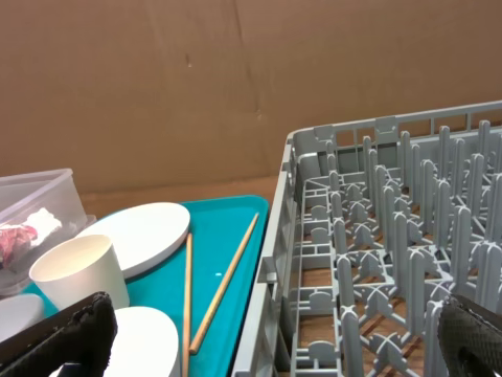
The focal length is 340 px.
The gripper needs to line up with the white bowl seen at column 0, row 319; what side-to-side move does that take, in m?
That's 0.285 metres left.
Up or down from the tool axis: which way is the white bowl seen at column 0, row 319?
Go down.
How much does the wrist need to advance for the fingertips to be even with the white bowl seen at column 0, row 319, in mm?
185 millimetres forward.
